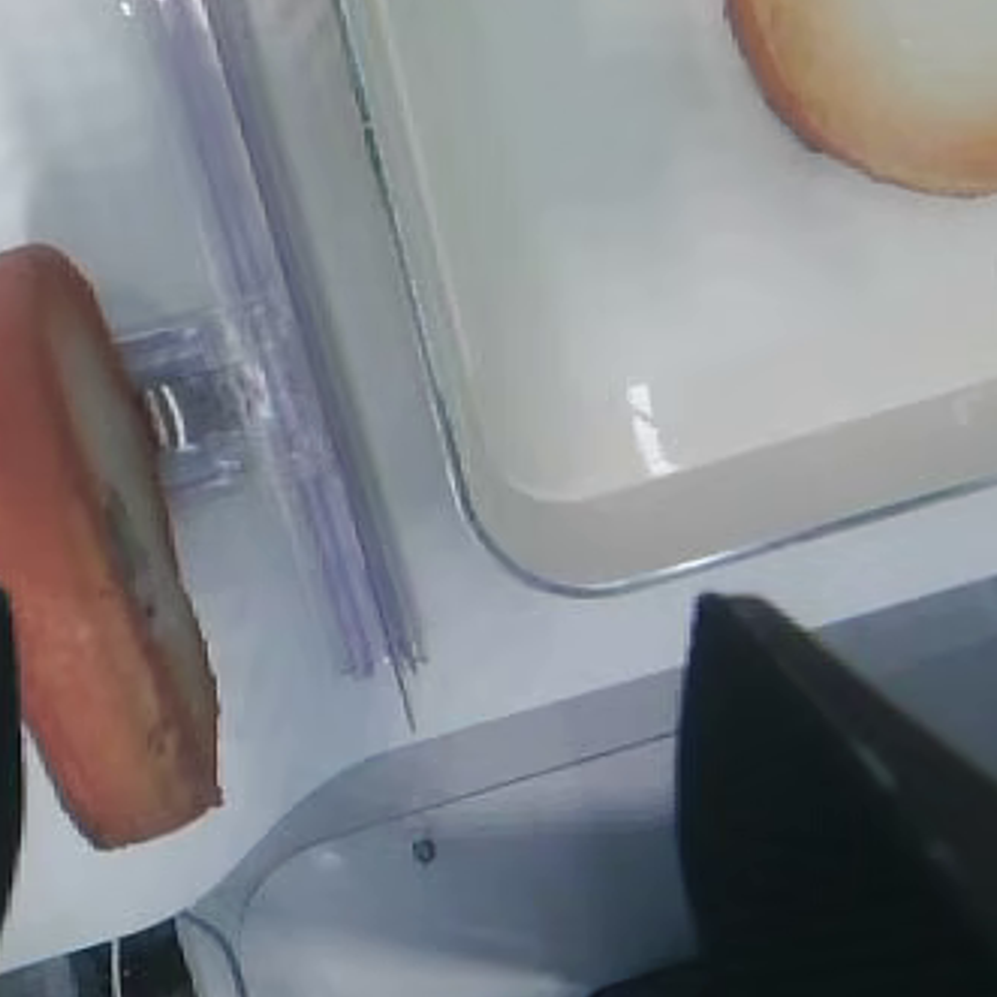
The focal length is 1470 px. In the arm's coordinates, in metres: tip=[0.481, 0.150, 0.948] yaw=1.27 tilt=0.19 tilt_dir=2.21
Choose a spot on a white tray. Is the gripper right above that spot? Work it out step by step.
White tray: at (712, 344)
Going straight down, the gripper lands at: (241, 264)
Offset right in the picture ≈ 0.096 m
Offset up in the picture ≈ -0.019 m
Picture right, in the arm's axes = (cos(yaw), sin(yaw)) = (cos(1.27), sin(1.27)) = (0.296, 0.955)
Picture up, in the arm's axes = (-sin(yaw), cos(yaw)) = (-0.955, 0.296)
Move = offset right × picture right + offset up × picture up = 0.096 × (0.296, 0.955) + (-0.019) × (-0.955, 0.296) = (0.047, 0.086) m
Goal = tip + move = (0.481, 0.150) + (0.047, 0.086) = (0.528, 0.236) m
Distance to move = √(0.047² + 0.086²) = 0.098 m
Lined up (within 0.02 m)? 0.098 ≥ 0.02, so no
